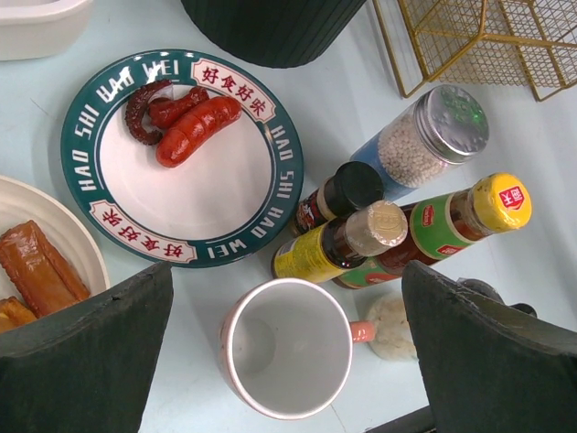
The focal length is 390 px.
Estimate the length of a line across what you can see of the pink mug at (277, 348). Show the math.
Actual span ≈ 8.3 cm
Edge pixels: (220, 348), (352, 348)
Apparent span = 352 - 220 = 132 px
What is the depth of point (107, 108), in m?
0.326
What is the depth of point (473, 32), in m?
0.561
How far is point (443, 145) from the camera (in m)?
0.268
